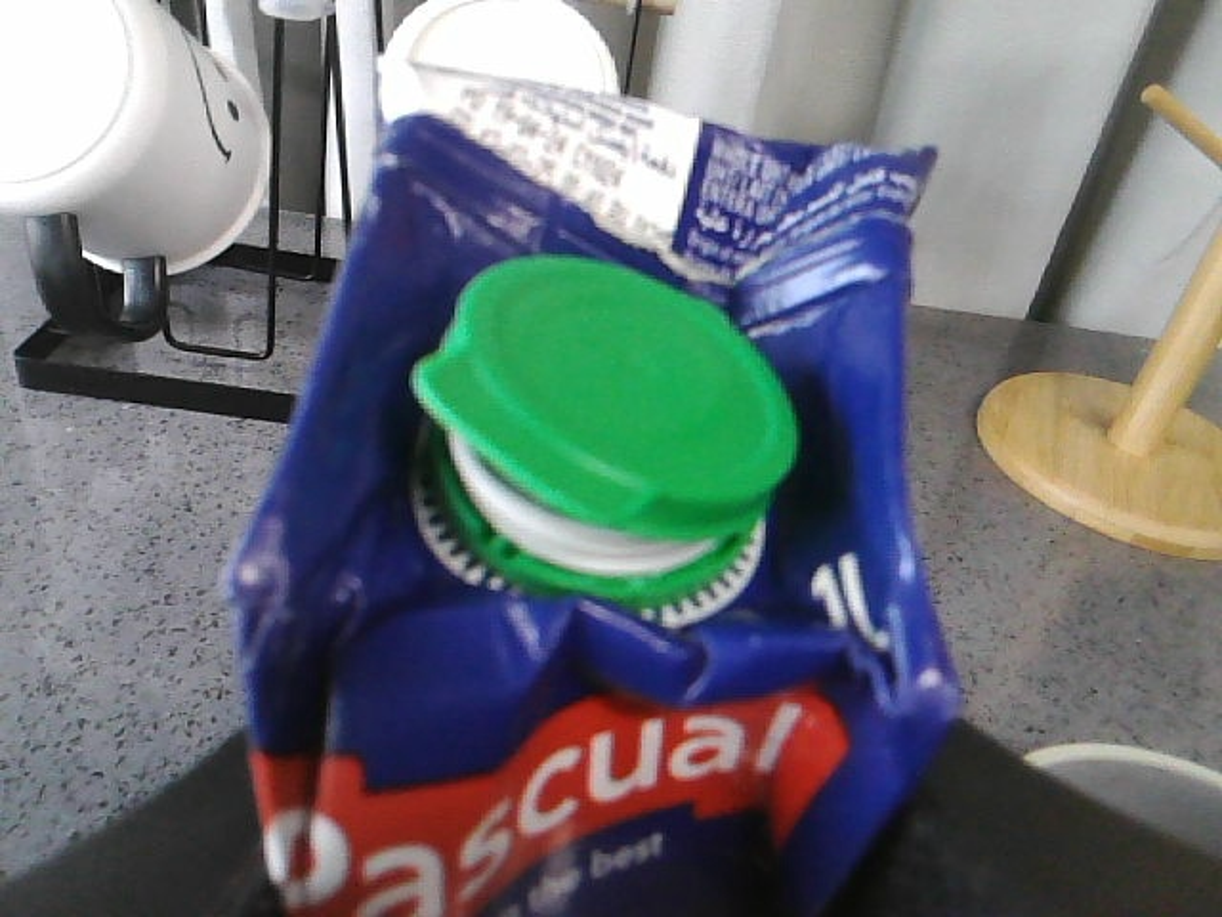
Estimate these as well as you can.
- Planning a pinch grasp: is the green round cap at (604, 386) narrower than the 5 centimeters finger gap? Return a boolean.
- true
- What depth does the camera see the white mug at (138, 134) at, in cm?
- 28.4 centimeters
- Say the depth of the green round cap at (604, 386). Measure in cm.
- 7.0 centimeters
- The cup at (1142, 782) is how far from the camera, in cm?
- 23.1 centimeters
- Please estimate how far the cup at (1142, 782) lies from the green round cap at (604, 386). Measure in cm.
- 22.7 centimeters
